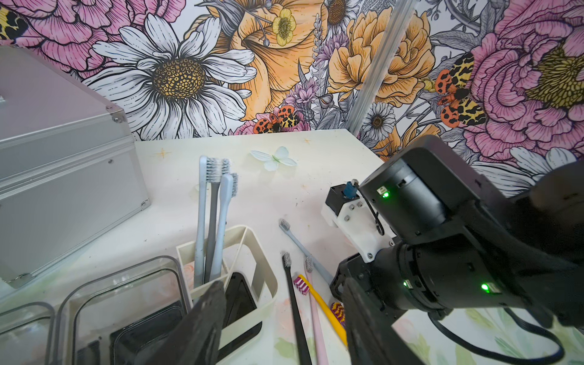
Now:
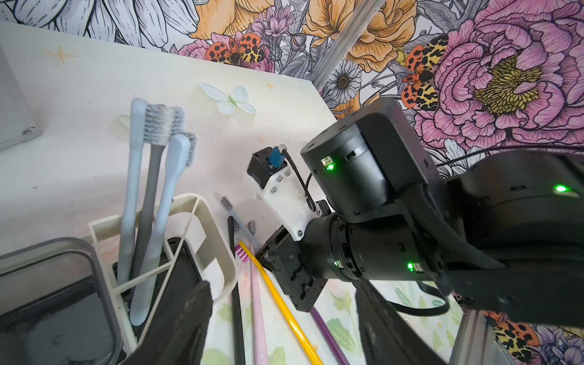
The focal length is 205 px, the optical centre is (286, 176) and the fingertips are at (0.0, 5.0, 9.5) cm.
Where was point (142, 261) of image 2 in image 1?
[209, 278]
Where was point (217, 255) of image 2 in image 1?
[265, 278]
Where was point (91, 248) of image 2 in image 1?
[177, 263]
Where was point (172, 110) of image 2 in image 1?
[221, 160]
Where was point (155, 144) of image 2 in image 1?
[213, 182]
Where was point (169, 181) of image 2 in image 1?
[222, 207]
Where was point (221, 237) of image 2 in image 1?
[268, 262]
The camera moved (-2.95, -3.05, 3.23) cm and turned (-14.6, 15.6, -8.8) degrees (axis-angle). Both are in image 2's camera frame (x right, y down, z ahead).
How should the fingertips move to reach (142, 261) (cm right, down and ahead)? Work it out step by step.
Match in image 1: (209, 278)
Lens distortion: small
With the camera's turn undone = (209, 278) rotated by (14.6, -15.6, 8.8) degrees = (134, 212)
Parallax in y = 212 − 261 = -49 px
Pixels from centre = 212 − 176 = 36 px
Depth = (focal length × move down − pixels from centre × move ahead) / parallax = (205 × (-3.05) − 36 × 3.23) / (-49) = (-625.25 − 116.28) / (-49) = -741.53 / (-49) = 15.1 cm
Right of the camera ≈ -10.5 cm
Down from the camera ≈ 5.9 cm
From the fingertips = (right, down, depth) − fingertips = (-10.5, 5.9, 15.1) − (0.0, 5.0, 9.5) = (-10.5, 0.9, 5.6) cm
Between the fingers? no
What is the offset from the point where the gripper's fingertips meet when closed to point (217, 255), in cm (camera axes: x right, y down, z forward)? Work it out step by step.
Match in image 1: (265, 278)
Lens distortion: small
With the camera's turn undone = (265, 278) rotated by (14.6, -15.6, 8.8) degrees = (198, 215)
Parallax in y = 215 − 255 = -40 px
Pixels from centre = 215 − 176 = 39 px
Depth = (focal length × move down − pixels from centre × move ahead) / parallax = (205 × (-3.05) − 39 × 3.23) / (-40) = (-625.25 − 125.97) / (-40) = -751.22 / (-40) = 18.8 cm
Right of the camera ≈ -6.3 cm
Down from the camera ≈ 6.7 cm
From the fingertips = (right, down, depth) − fingertips = (-6.3, 6.7, 18.8) − (0.0, 5.0, 9.5) = (-6.3, 1.7, 9.3) cm
Between the fingers? no
